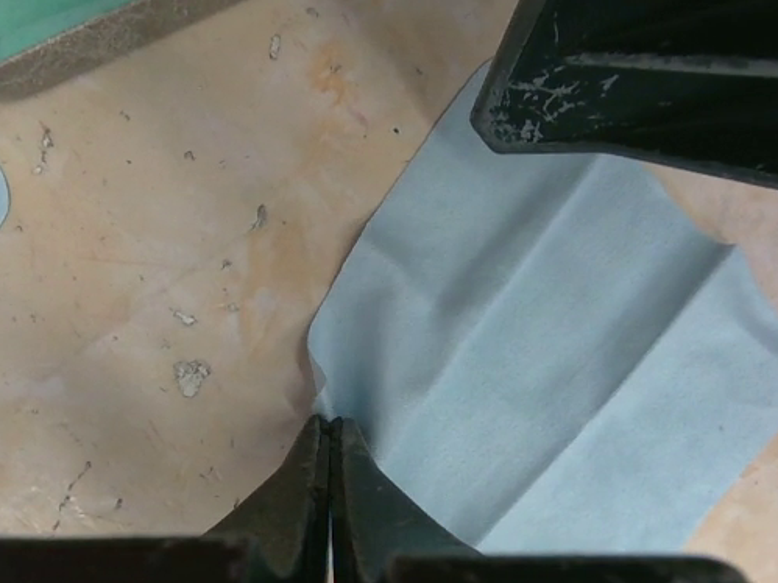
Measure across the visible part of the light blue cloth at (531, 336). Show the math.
Real span ≈ 12.6 cm
Endpoints: (378, 208), (720, 494)
Span in the image = sqrt((720 - 378)^2 + (494 - 208)^2) = 446 px
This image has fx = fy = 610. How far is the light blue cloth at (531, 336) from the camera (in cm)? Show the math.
Distance = focal length * real span / span in the image = 610 * 12.6 / 446 = 17.2 cm
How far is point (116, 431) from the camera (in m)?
0.149
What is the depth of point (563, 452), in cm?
16.5
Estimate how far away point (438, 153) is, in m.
0.158
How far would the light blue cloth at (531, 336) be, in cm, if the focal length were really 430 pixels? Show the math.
Distance = focal length * real span / span in the image = 430 * 12.6 / 446 = 12.1 cm
